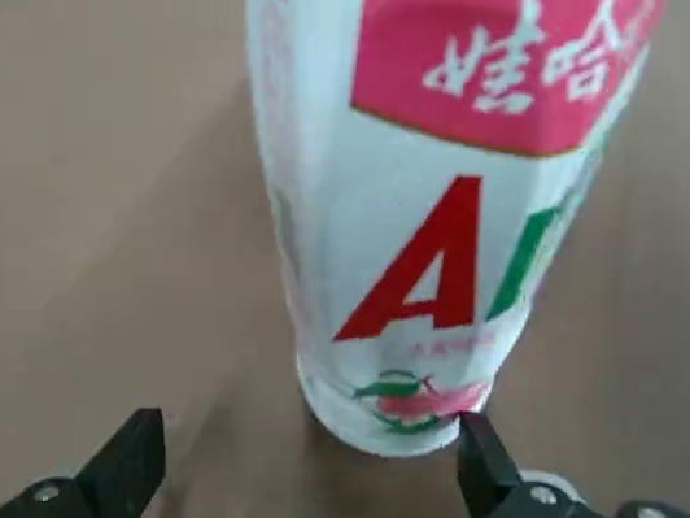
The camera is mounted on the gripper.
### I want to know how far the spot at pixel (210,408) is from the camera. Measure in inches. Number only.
7.1

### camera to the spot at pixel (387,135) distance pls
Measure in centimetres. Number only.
6.8

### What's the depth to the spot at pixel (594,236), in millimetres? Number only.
224

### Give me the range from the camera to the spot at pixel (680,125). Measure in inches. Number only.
10.4

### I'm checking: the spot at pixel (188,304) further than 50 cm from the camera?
no

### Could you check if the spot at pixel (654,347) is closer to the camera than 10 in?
yes

